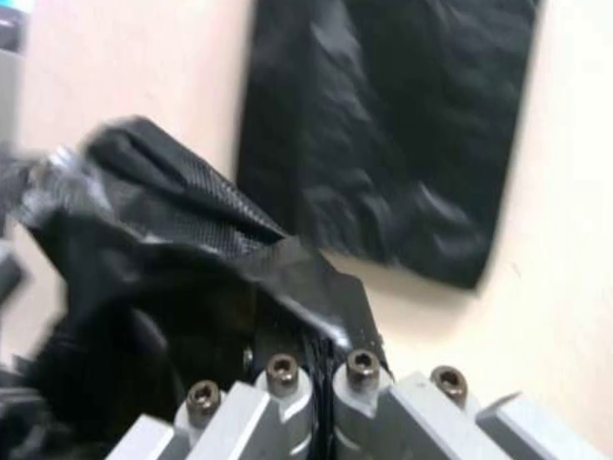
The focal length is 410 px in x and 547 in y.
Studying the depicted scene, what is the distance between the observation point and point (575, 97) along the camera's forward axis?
42.2cm

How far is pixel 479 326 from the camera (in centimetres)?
47.9

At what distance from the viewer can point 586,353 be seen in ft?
1.471

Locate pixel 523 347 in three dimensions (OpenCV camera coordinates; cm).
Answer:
(23.9, 9.8, 46.7)

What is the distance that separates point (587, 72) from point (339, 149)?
248 millimetres

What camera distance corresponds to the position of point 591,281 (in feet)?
1.440

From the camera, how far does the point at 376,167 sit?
1.532ft

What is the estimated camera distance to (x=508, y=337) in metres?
0.471

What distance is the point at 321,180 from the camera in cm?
48.4

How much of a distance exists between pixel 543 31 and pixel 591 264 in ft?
0.606

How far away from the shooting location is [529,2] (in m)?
0.417

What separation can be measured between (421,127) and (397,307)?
0.539ft

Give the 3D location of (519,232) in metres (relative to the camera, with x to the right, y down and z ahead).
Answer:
(0.228, 0.002, 0.454)

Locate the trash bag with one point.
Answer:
(207,236)

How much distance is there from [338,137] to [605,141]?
26.2 cm
